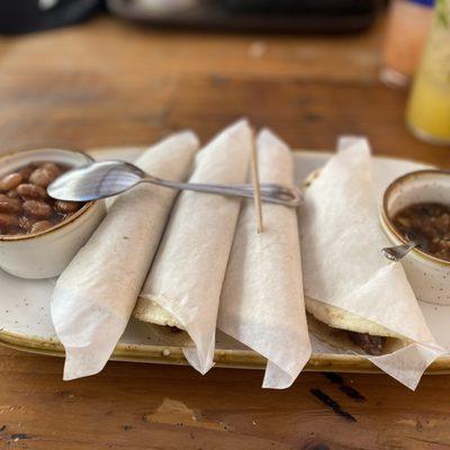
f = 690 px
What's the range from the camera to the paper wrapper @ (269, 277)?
about 36.9 centimeters
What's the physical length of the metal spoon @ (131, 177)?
about 14.2 centimeters
